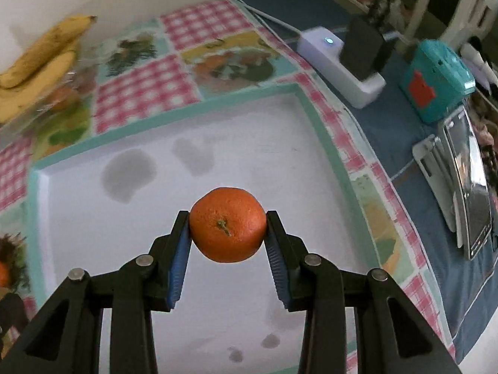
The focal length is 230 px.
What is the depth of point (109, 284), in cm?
6.5
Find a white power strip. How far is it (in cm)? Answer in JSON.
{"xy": [337, 71], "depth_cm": 22.3}
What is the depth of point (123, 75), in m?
0.279
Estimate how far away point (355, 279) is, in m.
0.066
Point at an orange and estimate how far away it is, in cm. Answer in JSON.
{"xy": [227, 224], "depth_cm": 9.9}
